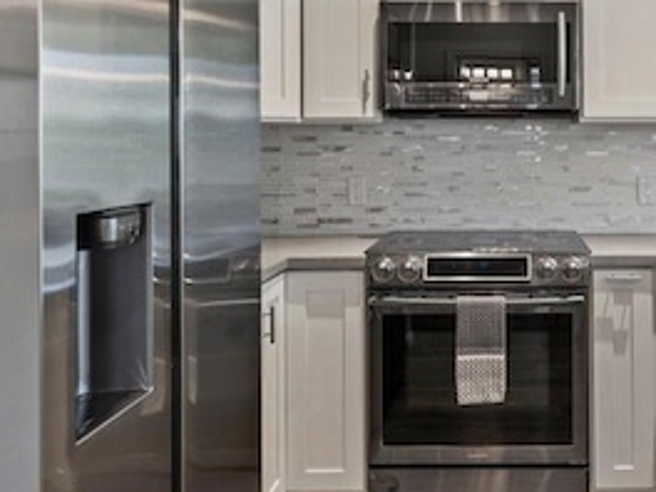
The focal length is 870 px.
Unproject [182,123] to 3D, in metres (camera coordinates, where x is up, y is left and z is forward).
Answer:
(0.23, 0.25, 1.65)

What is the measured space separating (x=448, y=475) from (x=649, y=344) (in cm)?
81

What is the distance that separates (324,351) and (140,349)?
155 cm

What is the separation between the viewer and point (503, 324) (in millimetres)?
2879

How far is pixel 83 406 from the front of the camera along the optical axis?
148 cm

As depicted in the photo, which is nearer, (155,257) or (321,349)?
(155,257)

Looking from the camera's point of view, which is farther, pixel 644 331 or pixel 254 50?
pixel 644 331

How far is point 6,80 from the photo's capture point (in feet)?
3.90

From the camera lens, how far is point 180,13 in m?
1.63

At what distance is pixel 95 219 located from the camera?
1.38 m

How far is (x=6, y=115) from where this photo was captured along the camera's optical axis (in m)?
1.19

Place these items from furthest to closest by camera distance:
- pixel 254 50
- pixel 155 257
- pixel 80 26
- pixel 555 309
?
1. pixel 555 309
2. pixel 254 50
3. pixel 155 257
4. pixel 80 26

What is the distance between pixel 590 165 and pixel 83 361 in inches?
94.3

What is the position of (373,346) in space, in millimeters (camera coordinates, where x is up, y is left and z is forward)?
(-332, -164, 3012)

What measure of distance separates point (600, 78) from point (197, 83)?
1.85 meters

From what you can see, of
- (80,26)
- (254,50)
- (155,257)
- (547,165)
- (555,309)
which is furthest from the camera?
(547,165)

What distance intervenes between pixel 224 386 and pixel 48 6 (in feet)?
3.20

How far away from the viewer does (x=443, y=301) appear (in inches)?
115

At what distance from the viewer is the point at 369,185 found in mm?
3559

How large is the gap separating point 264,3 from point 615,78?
130 cm

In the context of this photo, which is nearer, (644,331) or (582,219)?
(644,331)

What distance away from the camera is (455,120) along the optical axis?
3450 mm

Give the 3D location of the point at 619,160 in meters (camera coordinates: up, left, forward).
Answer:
(0.33, -1.16, 3.35)
